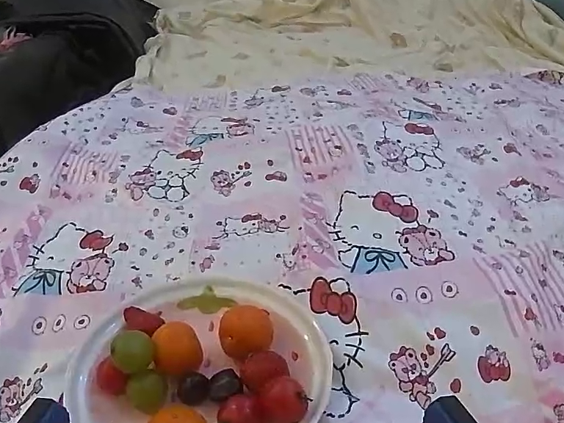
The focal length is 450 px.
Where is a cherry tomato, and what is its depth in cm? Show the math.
Pixel: (241, 418)
Edges: (217, 416), (263, 416)
Size in pixels = 263 - 217 = 46 px
Real size ≈ 3.1 cm
Distance from the camera = focal length · real size / size in pixels = 450 · 3.1 / 46 = 30.3 cm
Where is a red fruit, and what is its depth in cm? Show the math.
Pixel: (265, 365)
Edges: (242, 381), (282, 357)
Size in pixels = √((282 - 242)² + (381 - 357)²) = 47 px
Real size ≈ 3.3 cm
Distance from the camera = focal length · real size / size in pixels = 450 · 3.3 / 47 = 31.6 cm
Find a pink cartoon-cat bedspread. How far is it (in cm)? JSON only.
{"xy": [490, 239], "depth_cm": 39.1}
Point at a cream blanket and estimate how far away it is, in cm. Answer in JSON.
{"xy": [424, 14], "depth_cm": 115.2}
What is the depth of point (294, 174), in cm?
55.0
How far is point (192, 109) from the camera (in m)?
0.823
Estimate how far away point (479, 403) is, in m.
0.276
